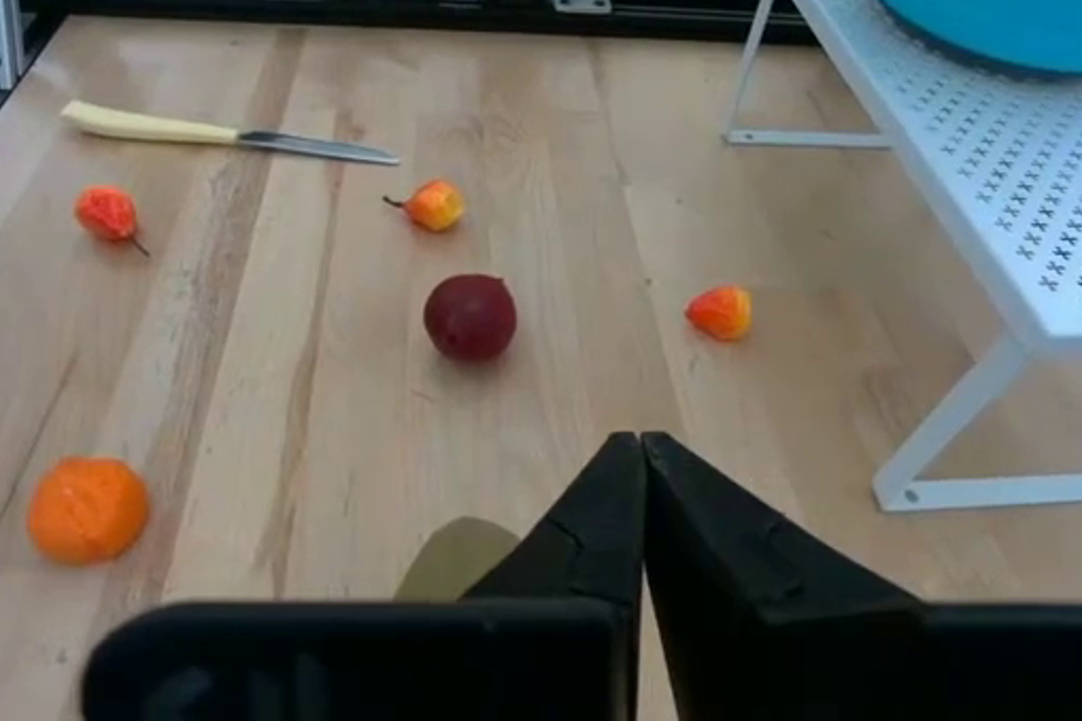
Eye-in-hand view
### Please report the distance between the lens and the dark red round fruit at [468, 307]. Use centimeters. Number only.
34.1

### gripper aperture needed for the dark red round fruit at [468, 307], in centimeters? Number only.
4.6

